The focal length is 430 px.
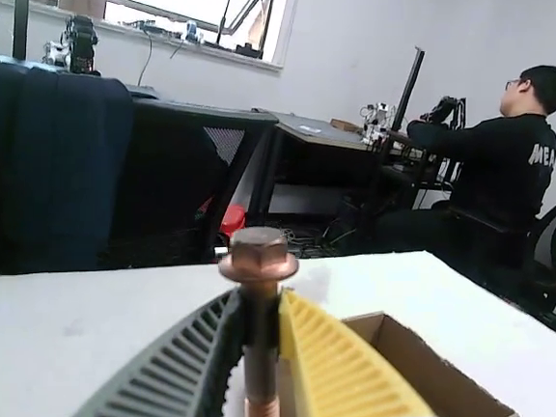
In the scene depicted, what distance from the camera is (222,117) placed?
0.77m

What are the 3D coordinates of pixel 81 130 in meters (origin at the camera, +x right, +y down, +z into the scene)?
(-0.270, -0.107, 0.603)

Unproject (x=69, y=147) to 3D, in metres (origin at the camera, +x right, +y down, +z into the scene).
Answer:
(-0.288, -0.085, 0.606)

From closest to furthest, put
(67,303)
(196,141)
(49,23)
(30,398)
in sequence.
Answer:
(30,398) < (67,303) < (196,141) < (49,23)

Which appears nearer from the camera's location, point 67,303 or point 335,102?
point 67,303

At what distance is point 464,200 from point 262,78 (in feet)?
4.40

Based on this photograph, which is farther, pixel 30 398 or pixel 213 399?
pixel 30 398

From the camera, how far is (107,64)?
212.9 centimetres

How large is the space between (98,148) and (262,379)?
22.57 inches

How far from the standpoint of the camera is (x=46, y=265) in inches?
26.48

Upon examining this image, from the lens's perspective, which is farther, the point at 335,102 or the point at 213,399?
the point at 335,102

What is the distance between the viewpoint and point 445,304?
73.5 cm

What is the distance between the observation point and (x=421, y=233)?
1.74 metres

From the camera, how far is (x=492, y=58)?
2696 mm

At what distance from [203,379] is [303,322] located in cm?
3.0

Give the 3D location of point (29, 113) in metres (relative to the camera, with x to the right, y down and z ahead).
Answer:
(-0.326, -0.125, 0.576)

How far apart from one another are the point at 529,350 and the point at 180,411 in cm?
70.9

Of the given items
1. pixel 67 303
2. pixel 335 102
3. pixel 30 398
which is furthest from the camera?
pixel 335 102

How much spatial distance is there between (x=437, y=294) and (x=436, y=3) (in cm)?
256.0

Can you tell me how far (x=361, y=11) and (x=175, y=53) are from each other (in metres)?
1.14

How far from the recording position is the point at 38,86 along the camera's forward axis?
58.5 cm

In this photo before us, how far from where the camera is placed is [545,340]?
68.5cm

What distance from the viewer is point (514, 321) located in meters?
0.72
